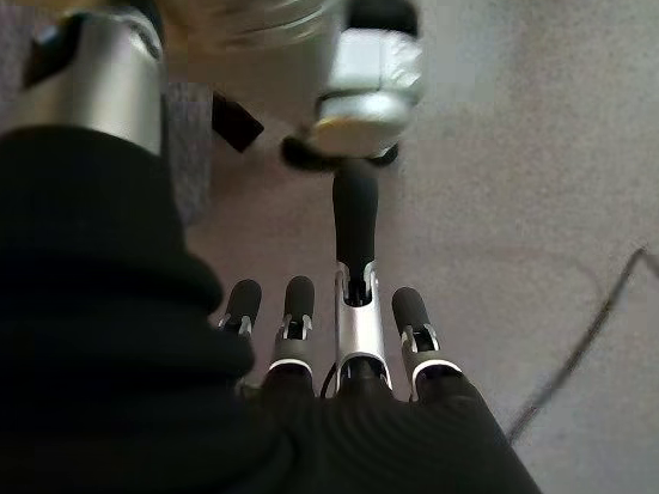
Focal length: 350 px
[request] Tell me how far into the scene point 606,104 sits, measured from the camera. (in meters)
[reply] It's 0.457 meters away.
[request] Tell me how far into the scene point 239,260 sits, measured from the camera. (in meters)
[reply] It's 0.726 meters away.
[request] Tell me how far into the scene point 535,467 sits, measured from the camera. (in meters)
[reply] It's 0.594 meters away.
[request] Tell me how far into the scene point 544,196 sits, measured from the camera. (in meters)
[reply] It's 0.505 meters away.
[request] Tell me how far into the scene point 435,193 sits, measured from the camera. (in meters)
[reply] It's 0.559 meters away.
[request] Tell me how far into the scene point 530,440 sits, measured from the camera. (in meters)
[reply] It's 0.590 meters away.
